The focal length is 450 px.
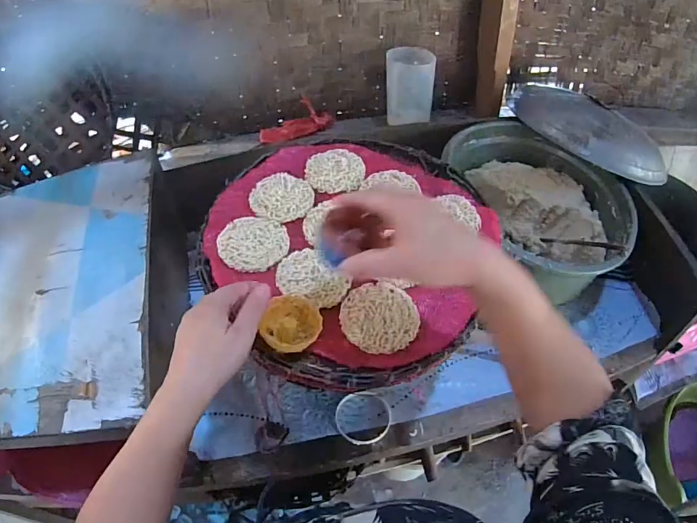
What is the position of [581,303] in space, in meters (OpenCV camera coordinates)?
(0.484, 0.080, 0.825)

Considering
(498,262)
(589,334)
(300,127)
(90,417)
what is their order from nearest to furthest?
(498,262) < (90,417) < (589,334) < (300,127)

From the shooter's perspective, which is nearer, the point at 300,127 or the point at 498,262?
the point at 498,262

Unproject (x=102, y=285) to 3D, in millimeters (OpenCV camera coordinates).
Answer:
(-338, 32, 550)

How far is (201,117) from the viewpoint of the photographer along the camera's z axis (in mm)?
926

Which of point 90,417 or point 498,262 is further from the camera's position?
point 90,417

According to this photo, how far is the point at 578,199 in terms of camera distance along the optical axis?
861 millimetres

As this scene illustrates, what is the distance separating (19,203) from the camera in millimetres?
655

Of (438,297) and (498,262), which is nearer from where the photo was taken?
(498,262)

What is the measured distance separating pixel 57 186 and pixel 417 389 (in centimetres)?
74.0

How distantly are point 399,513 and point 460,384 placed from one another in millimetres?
417

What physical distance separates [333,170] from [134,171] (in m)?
0.368

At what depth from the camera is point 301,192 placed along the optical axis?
56.9 cm

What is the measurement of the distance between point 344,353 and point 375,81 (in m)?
0.759

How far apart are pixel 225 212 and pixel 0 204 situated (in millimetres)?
520

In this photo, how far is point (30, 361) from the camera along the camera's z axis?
469 mm

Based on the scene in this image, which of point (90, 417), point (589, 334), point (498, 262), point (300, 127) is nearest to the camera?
point (498, 262)

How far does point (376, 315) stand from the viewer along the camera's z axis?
44.8cm

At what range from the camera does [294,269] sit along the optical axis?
1.590 feet

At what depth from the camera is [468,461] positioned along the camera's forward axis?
1292mm

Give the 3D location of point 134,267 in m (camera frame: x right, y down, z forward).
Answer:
(-0.296, 0.007, 0.571)

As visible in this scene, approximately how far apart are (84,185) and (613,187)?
3.373ft

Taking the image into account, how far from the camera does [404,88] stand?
0.934m
